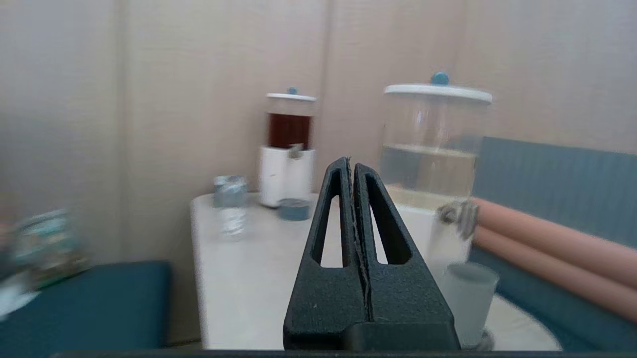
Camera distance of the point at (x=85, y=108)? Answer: 46.2 inches
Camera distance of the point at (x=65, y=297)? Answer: 42.6 inches
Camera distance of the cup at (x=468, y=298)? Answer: 19.4 inches
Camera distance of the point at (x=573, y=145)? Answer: 48.1 inches
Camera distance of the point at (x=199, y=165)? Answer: 54.0 inches
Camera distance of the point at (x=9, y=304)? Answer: 38.7 inches
